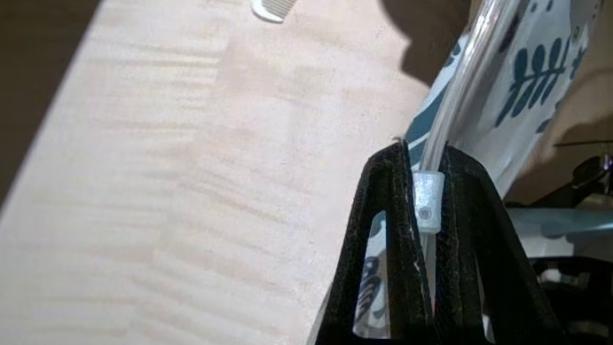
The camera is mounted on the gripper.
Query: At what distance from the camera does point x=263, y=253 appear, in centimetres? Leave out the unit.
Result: 28
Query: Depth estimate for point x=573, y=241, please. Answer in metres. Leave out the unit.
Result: 0.79
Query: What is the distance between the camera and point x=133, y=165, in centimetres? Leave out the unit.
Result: 31
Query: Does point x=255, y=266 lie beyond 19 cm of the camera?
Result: yes
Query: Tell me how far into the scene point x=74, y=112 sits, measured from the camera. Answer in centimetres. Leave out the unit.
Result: 32
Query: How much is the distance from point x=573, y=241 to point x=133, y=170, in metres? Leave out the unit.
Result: 0.69
